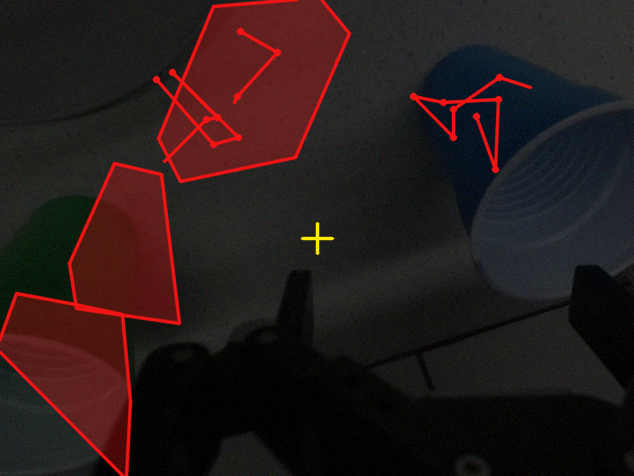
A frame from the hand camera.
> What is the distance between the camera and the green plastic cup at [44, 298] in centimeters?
20.1
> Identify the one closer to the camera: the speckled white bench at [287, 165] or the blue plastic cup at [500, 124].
blue plastic cup
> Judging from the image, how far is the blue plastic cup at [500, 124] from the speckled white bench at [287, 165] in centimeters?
13.6
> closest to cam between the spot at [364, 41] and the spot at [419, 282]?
spot at [364, 41]
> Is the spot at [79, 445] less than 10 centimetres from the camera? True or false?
false
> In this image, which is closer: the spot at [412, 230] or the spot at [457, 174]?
spot at [457, 174]
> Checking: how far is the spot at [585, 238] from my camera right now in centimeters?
21.7
